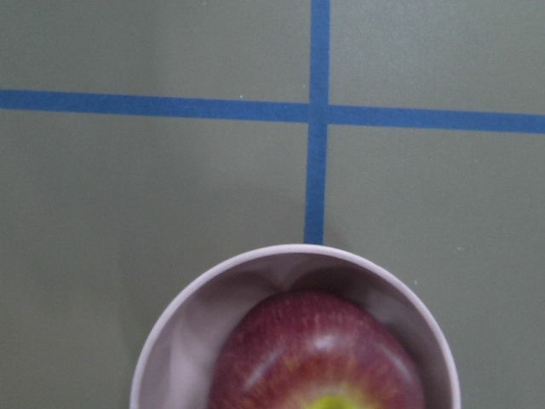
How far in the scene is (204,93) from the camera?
0.20 metres

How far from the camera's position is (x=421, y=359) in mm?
161

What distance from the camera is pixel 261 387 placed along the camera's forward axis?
0.15m

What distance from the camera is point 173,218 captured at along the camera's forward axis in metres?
0.20

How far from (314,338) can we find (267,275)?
0.04 metres

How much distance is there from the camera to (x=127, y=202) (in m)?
0.20

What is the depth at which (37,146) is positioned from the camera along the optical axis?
19.7 cm

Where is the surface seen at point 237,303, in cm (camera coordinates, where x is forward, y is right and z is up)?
(17.6, -1.6, -4.3)

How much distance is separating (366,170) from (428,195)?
34 mm

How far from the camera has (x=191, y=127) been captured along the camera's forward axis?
0.20m

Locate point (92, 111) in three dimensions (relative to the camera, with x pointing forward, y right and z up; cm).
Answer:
(19.8, -9.0, 4.8)

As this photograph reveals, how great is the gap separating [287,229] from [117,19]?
13.7 cm

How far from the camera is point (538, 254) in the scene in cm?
20.3

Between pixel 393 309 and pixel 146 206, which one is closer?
pixel 393 309

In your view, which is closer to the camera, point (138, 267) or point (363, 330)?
point (363, 330)

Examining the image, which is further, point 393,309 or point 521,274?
point 521,274

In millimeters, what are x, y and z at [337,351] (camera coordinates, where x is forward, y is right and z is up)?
(149, 24, -55)

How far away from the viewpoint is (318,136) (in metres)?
0.20

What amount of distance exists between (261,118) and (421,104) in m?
0.08

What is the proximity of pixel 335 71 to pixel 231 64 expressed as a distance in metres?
0.05

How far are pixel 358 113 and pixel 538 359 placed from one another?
0.513 ft
